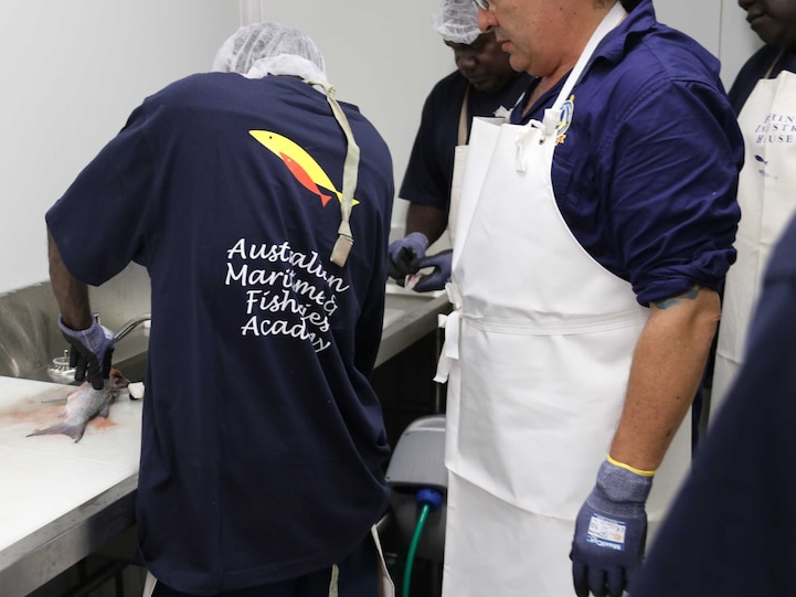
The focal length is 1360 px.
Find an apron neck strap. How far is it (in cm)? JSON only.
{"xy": [347, 180], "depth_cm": 250.1}
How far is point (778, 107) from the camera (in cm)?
337.0
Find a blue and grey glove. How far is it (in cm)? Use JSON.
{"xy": [89, 352], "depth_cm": 281.4}
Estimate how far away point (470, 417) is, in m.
2.79
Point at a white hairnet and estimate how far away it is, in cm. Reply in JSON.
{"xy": [271, 53], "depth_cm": 263.7}
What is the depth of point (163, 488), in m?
2.46
